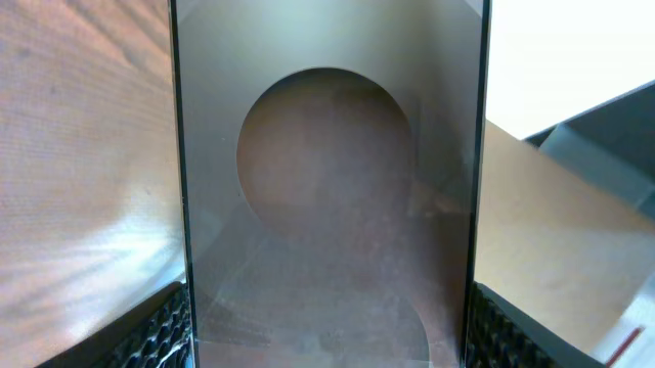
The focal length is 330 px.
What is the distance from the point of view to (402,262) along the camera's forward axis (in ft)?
0.30

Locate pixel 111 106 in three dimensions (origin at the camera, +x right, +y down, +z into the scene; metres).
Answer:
(-0.146, -0.052, 0.219)

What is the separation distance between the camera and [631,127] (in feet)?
2.38

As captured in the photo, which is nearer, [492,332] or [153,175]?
[492,332]

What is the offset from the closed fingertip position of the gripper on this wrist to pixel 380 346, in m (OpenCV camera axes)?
(0.016, 0.013, 0.001)

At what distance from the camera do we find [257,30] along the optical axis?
8.0 centimetres

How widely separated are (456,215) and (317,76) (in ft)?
0.17

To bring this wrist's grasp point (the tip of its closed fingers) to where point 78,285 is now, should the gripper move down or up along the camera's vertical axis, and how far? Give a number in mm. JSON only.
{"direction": "down", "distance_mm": 64}

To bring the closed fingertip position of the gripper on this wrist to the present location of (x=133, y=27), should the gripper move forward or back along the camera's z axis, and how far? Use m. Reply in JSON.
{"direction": "forward", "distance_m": 0.102}

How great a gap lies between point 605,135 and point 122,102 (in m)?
0.98

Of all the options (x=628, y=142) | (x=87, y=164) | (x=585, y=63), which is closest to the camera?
(x=87, y=164)

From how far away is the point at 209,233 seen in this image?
0.09 meters

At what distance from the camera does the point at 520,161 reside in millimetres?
832

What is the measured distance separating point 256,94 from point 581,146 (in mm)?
992

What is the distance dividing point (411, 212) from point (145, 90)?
225mm

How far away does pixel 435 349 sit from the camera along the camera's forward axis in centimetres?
9.6

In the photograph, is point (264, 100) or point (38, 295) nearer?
point (264, 100)

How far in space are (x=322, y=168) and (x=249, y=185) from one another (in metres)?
0.02

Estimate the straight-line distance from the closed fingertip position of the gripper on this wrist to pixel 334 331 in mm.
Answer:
9

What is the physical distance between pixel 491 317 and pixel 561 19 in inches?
20.04

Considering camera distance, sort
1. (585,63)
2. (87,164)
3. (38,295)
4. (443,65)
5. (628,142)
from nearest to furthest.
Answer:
1. (443,65)
2. (87,164)
3. (38,295)
4. (585,63)
5. (628,142)

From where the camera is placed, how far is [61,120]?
0.649 feet

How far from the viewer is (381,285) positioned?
0.303ft

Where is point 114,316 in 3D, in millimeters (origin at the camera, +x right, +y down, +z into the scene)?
(-275, 168, 419)

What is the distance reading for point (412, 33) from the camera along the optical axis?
0.08 metres

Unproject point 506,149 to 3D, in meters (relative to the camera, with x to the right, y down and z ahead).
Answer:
(0.449, -0.088, 0.842)

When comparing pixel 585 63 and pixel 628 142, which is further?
pixel 628 142
